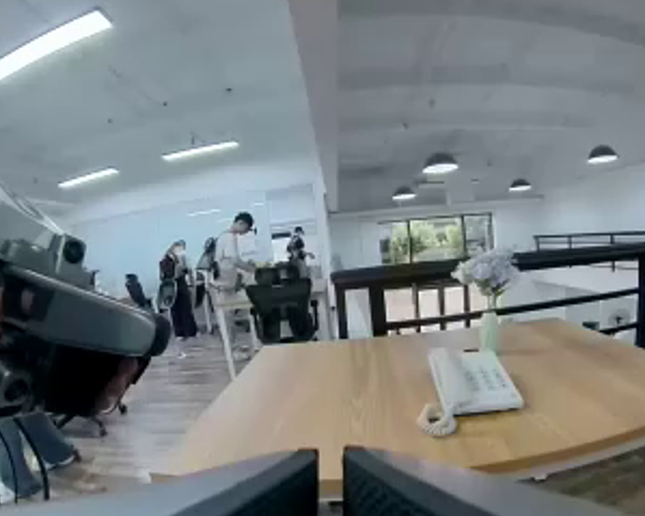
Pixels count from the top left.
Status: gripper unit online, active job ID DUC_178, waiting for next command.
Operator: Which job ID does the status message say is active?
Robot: The active job ID is DUC_178.
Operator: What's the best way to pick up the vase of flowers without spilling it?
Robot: Grip the vase gently and keep it upright.
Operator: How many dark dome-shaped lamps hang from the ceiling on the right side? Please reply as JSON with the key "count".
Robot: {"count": 4}
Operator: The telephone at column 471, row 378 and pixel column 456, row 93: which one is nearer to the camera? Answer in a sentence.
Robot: That would be the telephone at column 471, row 378.
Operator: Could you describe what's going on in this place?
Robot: This is a bright, open office with white walls and long ceiling lights, where a few people are standing near desks and chairs in the background. In front is a wooden table, and beyond it a dark railing and a large window with greenery outside. Part of some dark equipment fills the left edge.
